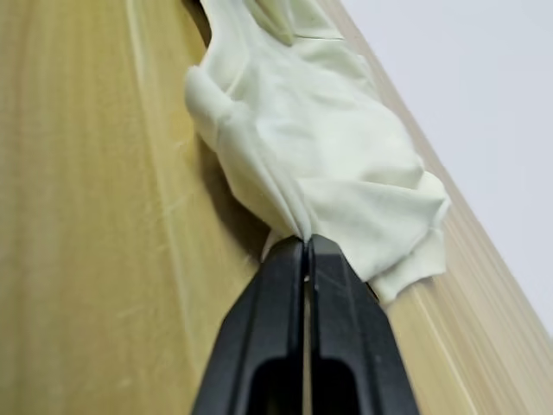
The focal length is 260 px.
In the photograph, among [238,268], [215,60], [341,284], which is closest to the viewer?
[341,284]

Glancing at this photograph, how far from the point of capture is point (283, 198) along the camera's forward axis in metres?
0.089

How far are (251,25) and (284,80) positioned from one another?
5.8cm

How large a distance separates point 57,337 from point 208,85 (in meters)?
0.107

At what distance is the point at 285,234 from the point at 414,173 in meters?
0.148

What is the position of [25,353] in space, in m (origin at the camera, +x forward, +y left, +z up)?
(0.087, 0.086, -0.044)

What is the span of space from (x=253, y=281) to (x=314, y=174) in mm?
99

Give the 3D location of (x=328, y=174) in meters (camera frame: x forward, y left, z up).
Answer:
(0.158, -0.029, 0.029)

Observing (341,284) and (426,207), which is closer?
(341,284)

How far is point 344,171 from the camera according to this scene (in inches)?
6.53

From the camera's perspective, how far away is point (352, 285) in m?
0.066

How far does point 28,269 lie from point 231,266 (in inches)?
2.85

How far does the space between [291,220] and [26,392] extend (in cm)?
10.4

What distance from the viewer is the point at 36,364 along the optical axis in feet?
0.286

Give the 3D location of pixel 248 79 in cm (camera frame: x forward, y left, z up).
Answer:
(16.8, 2.1, 9.1)

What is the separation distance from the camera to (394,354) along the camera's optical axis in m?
0.055

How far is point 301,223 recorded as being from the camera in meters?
0.089

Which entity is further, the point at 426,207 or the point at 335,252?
the point at 426,207

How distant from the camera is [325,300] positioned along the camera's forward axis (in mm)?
63

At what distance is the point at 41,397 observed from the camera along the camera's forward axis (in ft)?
0.277

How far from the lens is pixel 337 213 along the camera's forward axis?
134mm

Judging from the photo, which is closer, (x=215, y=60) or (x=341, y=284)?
(x=341, y=284)

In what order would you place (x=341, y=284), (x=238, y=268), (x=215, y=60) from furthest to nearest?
(x=215, y=60) → (x=238, y=268) → (x=341, y=284)
